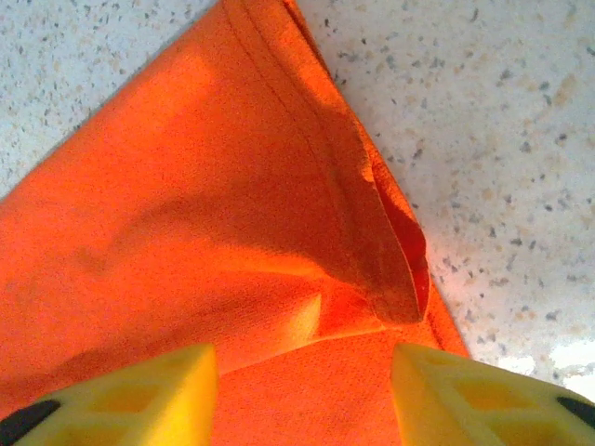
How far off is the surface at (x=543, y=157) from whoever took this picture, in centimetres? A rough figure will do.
10
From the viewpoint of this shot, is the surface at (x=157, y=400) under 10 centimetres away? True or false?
true
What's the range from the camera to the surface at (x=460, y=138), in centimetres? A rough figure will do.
11
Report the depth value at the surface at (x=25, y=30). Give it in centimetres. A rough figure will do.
16
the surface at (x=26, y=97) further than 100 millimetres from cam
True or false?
true
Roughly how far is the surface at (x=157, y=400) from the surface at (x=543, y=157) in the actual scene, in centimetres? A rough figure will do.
11
